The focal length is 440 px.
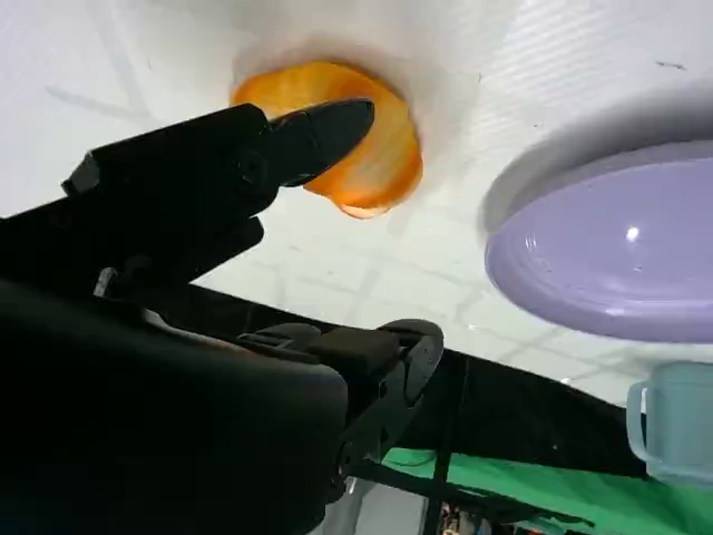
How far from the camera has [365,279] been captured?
1.283ft

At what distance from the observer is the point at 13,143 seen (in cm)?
32.0

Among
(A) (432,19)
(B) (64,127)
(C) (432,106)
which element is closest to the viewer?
(A) (432,19)

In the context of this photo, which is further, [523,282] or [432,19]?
[523,282]

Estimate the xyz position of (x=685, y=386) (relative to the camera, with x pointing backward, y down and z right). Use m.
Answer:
(-0.377, 0.100, 0.288)

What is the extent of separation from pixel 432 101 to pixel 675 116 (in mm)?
101

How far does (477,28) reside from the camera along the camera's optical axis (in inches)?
6.61

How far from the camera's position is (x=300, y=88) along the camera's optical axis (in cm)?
19.1

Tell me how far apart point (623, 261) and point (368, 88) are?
19.6 cm

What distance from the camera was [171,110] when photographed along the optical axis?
252mm

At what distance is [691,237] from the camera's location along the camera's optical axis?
23.7 cm

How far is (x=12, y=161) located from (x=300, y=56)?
0.29 metres

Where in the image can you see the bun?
(373, 151)

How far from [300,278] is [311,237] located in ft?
0.28

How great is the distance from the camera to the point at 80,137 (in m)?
0.30

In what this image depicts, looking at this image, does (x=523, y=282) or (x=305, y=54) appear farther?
(x=523, y=282)

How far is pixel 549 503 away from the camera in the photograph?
0.87 metres

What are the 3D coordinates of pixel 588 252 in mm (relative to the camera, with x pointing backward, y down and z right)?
(-273, -12, 146)
